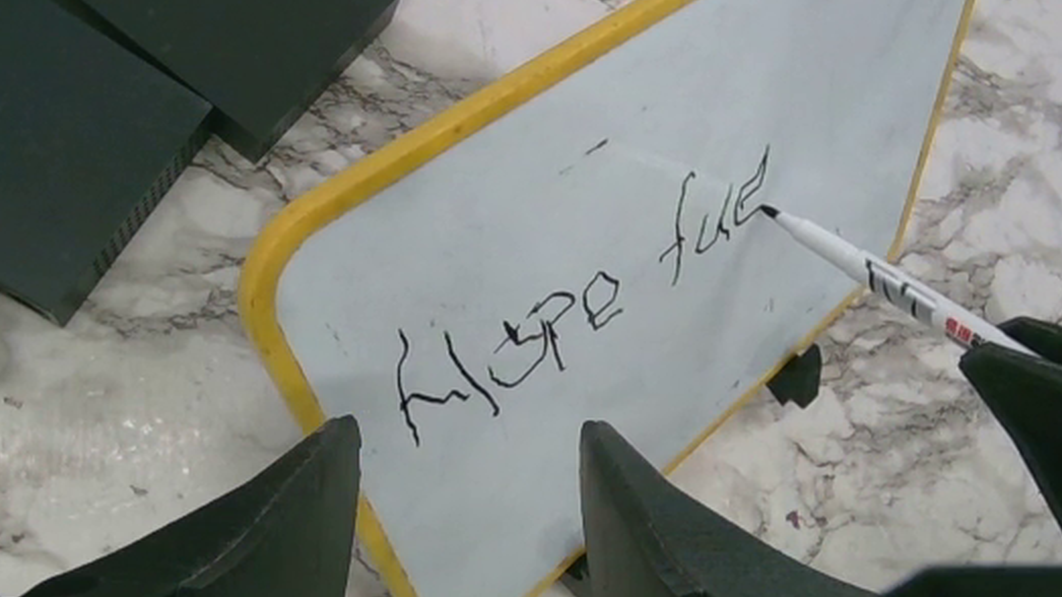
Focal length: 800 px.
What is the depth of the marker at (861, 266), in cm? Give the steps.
True span ~ 8.1 cm
Endpoints: (760, 207), (989, 342)
Span in the image = sqrt((989 - 760)**2 + (342 - 207)**2) = 266 px
Depth = focal length * true span / span in the image = 800 * 8.1 / 266 = 24.4 cm
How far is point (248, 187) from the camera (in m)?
0.328
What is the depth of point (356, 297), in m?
0.166
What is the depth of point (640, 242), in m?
0.229
